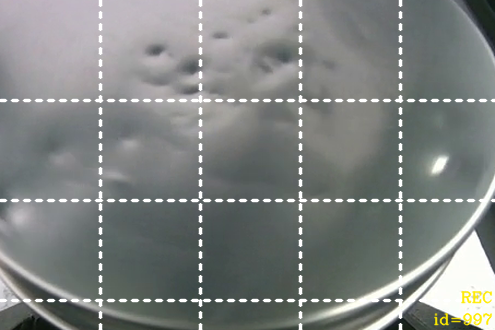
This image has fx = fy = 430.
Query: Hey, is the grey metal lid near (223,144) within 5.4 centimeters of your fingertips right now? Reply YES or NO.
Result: NO
